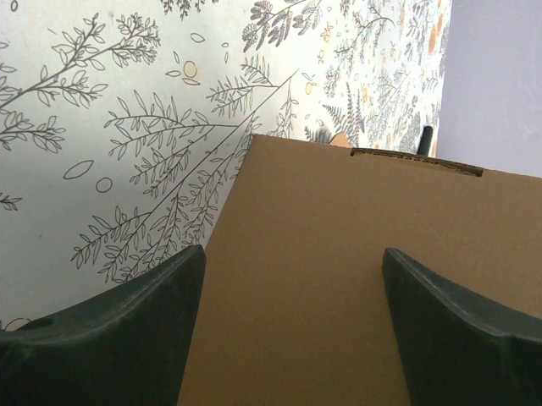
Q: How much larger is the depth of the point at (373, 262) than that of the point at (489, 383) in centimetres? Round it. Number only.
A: 8
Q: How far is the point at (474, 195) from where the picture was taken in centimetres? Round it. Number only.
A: 14
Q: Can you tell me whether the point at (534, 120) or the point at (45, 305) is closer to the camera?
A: point at (45, 305)
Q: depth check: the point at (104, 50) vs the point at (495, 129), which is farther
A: point at (495, 129)
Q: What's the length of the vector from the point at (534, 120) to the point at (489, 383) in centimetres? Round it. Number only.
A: 75
